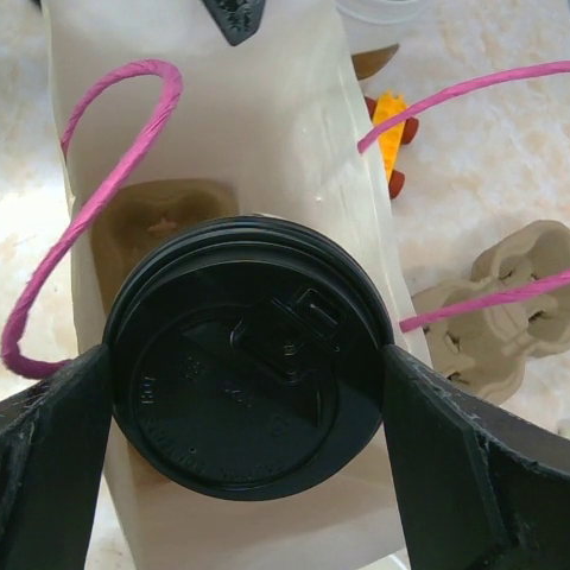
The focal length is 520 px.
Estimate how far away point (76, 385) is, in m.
0.110
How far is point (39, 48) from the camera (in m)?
0.465
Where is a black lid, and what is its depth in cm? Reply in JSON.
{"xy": [247, 381], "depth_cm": 13.7}
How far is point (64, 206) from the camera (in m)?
0.438
